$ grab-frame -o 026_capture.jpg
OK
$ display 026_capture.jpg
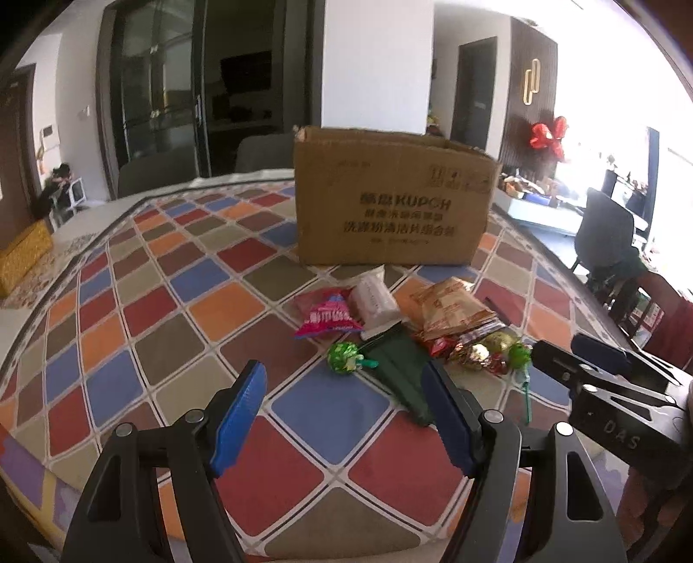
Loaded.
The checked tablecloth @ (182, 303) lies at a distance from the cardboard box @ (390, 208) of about 25.3 centimeters.
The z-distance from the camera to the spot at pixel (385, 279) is 30.3 centimeters.
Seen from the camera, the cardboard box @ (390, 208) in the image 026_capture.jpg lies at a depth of 27.2 centimeters.
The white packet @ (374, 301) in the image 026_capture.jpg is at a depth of 23.7 centimeters.
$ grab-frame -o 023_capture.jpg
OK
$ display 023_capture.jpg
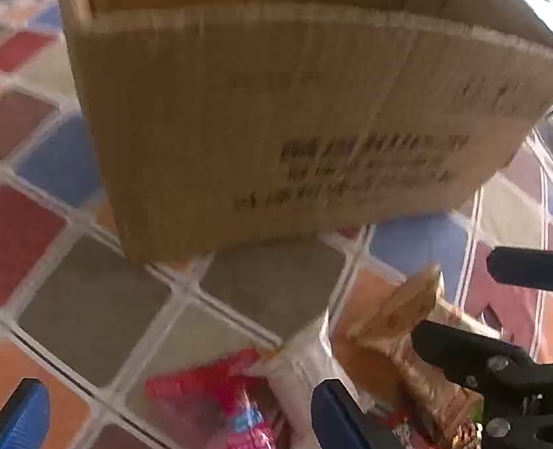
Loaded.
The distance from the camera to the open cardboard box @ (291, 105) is 13.2 centimeters.
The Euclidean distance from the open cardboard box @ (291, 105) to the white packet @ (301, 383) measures 11.3 centimeters.
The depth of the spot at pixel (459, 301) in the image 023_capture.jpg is 24.2 centimeters.
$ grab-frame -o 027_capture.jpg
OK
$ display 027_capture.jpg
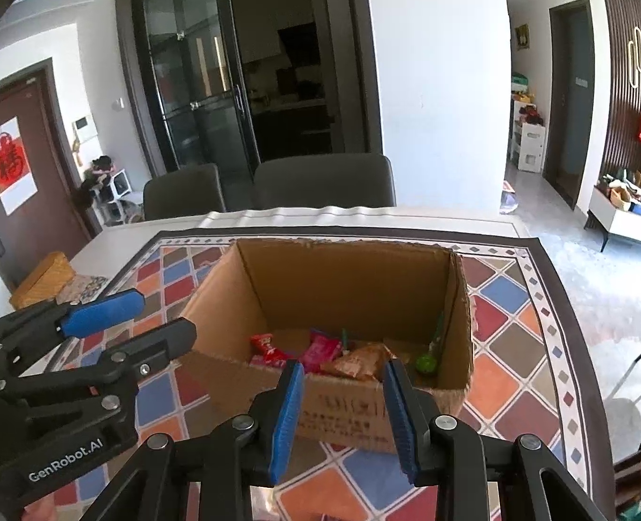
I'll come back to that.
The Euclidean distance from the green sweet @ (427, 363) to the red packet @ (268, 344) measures 18.2 centimeters.
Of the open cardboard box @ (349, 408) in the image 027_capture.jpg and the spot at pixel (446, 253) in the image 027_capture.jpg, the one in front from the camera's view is the open cardboard box @ (349, 408) in the image 027_capture.jpg.
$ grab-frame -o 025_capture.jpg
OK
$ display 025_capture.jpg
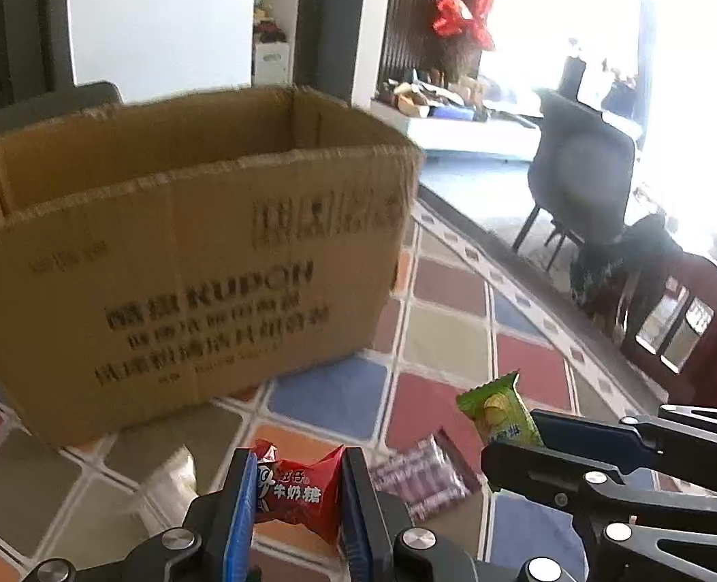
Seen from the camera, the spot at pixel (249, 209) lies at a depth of 16.7 centimeters.
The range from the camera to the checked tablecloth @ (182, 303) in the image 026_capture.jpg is 26.1 centimeters.
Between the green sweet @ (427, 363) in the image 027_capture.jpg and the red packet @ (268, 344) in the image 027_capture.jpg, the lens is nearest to the green sweet.
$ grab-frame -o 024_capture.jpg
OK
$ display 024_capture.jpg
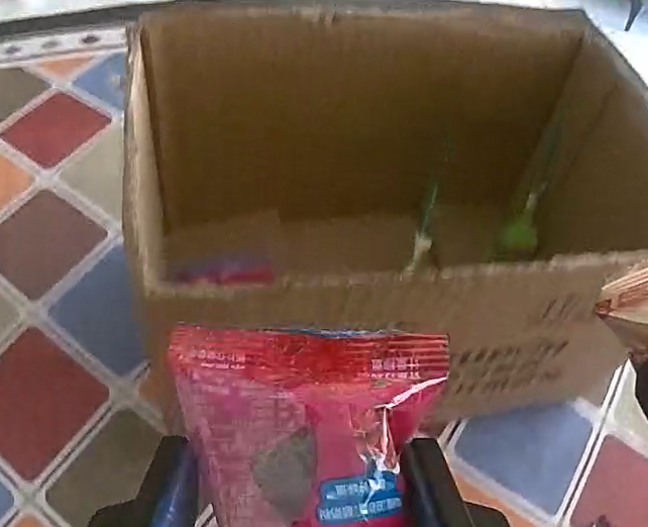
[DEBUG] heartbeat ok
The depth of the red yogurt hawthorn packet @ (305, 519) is 9.4 centimeters.
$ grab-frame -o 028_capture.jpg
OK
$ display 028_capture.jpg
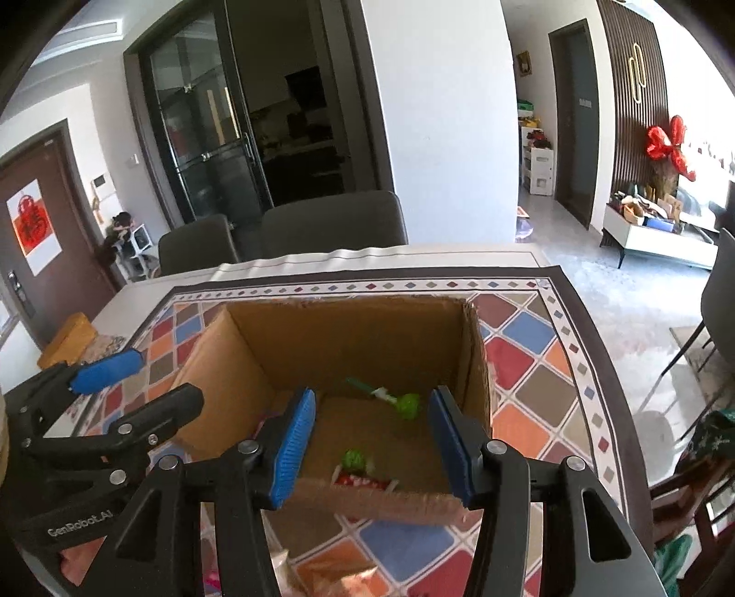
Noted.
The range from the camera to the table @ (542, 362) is 31.6 centimeters.
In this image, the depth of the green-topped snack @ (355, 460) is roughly 25.3 centimeters.
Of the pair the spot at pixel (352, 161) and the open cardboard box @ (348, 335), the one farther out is the spot at pixel (352, 161).
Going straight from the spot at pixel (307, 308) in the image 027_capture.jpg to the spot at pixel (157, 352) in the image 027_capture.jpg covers 23.8 centimeters.
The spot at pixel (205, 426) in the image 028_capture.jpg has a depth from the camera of 21.3 centimeters.
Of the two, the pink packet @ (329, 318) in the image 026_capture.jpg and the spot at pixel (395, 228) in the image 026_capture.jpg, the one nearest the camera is the pink packet @ (329, 318) in the image 026_capture.jpg.
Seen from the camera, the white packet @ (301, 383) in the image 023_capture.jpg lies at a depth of 16.6 centimeters.
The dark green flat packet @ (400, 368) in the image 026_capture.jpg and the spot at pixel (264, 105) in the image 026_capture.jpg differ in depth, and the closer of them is the dark green flat packet @ (400, 368) in the image 026_capture.jpg.
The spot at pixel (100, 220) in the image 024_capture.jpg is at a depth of 37.0 centimeters.
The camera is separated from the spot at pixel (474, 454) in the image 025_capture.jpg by 24.3 centimeters.
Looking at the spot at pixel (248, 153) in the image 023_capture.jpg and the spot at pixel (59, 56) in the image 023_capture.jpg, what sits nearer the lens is the spot at pixel (248, 153) in the image 023_capture.jpg.
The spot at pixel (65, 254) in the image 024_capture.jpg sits 35.2 centimeters from the camera.
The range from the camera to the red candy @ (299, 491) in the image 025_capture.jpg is 10.3 centimeters.
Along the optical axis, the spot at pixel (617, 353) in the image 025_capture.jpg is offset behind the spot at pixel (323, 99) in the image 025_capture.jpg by 8.1 centimeters.
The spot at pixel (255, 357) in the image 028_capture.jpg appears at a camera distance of 30.2 centimeters.
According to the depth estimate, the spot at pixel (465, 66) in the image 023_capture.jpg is 13.6 centimeters from the camera.
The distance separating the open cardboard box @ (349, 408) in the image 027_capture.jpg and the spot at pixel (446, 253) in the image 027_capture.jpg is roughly 15.8 centimeters.
